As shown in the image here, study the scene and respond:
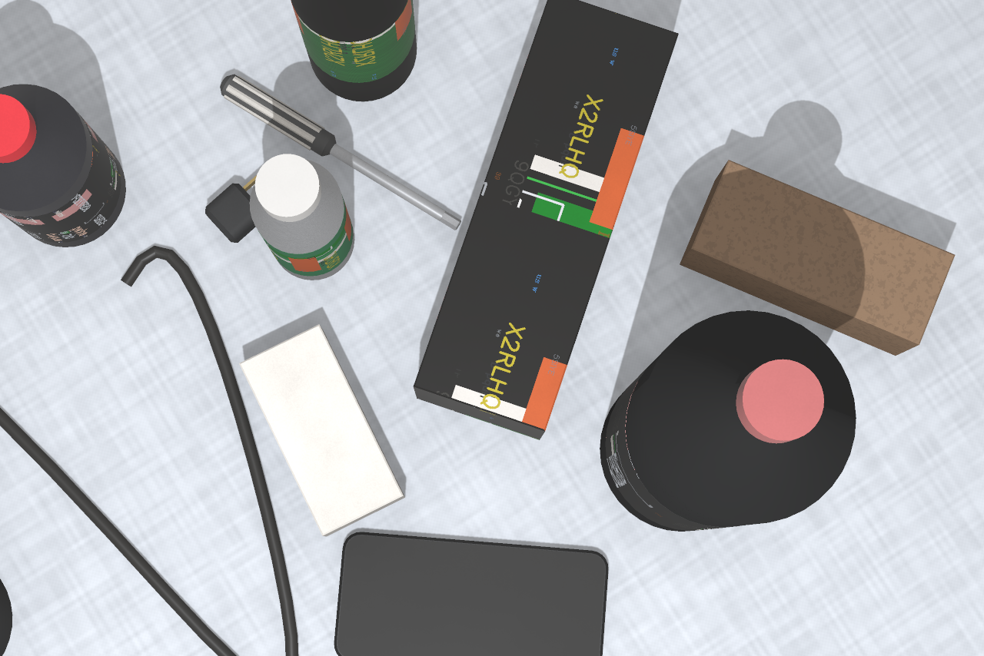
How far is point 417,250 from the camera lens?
0.973 meters

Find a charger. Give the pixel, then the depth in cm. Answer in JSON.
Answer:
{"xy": [232, 211], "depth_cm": 95.6}

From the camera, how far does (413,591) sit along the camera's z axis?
0.941 metres

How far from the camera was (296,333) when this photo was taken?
966mm

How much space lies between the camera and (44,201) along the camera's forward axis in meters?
0.867

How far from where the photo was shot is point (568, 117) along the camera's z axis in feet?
2.992

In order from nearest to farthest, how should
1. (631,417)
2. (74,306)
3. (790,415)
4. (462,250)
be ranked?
1. (790,415)
2. (631,417)
3. (462,250)
4. (74,306)

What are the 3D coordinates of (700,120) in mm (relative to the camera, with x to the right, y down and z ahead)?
(115, -115, 984)

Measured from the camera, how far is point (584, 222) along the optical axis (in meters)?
0.905

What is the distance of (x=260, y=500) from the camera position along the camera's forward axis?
948 mm

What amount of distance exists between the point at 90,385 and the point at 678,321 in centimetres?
32.0

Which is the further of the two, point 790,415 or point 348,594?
point 348,594

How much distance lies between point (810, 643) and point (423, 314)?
0.272 metres

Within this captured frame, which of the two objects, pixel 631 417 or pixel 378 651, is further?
pixel 378 651

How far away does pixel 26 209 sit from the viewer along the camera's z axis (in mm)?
868

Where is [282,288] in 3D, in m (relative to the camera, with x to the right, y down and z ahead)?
(-0.114, -0.022, 0.969)

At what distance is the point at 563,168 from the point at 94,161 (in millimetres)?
236

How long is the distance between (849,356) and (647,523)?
0.470ft
